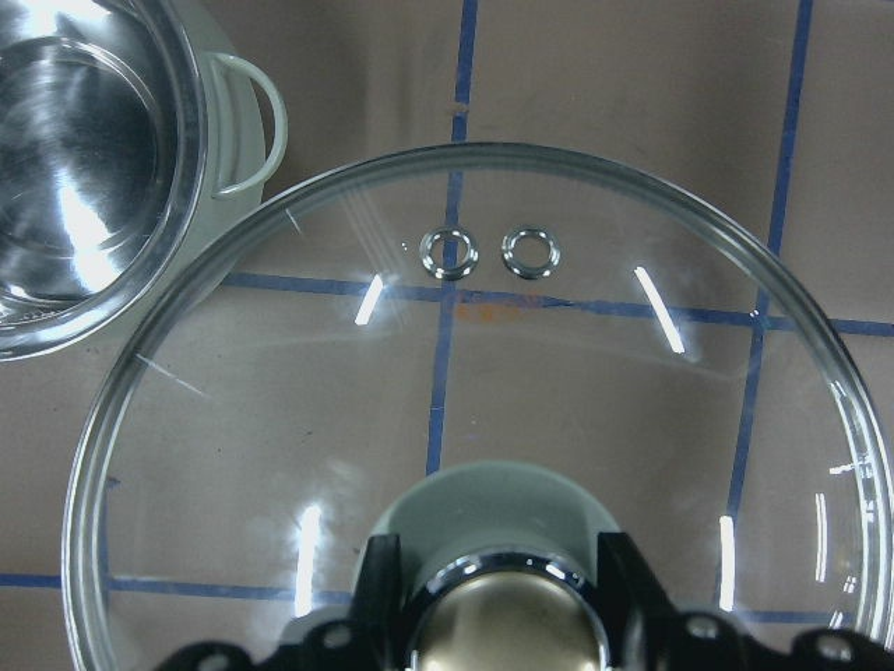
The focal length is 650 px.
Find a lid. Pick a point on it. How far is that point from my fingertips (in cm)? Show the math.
Where the fingertips would meet: at (499, 574), depth: about 16.0 cm
Lid: at (377, 345), depth: about 46.9 cm
Forward = object depth - fingertip depth = 46.9 - 16.0 = 30.9 cm
Right of the fingertips: about -6.7 cm
Down from the fingertips: about -4.9 cm
Distance = sqrt(forward^2 + right^2 + down^2) = sqrt(30.9^2 + (-6.7)^2 + (-4.9)^2) = 32.0 cm
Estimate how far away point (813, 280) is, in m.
0.478
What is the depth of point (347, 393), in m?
0.471
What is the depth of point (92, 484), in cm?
18.7
